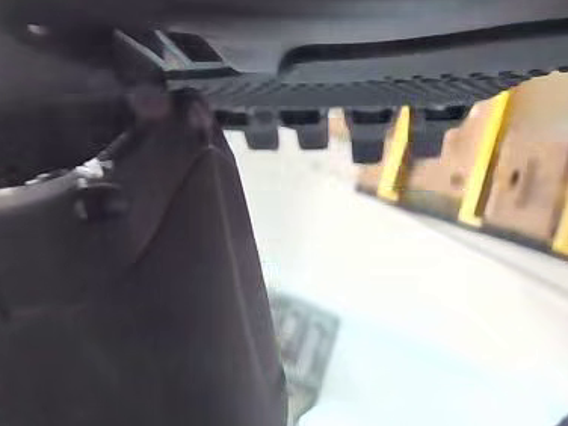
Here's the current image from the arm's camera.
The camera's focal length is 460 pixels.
Q1. Depth reading at the surface at 215,222 in m?
A1. 0.070 m

Q2. What's the distance from my viewpoint to the surface at 68,112 in m?
A2. 0.062 m

Q3. Does the surface at 228,280 fall at a range of less than 0.094 m from the camera?
A3. yes

Q4. How far off is the surface at 203,402 from whoever took this picture in m?
A4. 0.070 m

Q5. What is the Euclidean distance between the surface at 228,280 and the surface at 55,150 in m?
A5. 0.031 m

Q6. I'd like the distance from the camera to the surface at 491,43. Use m.
A6. 0.064 m

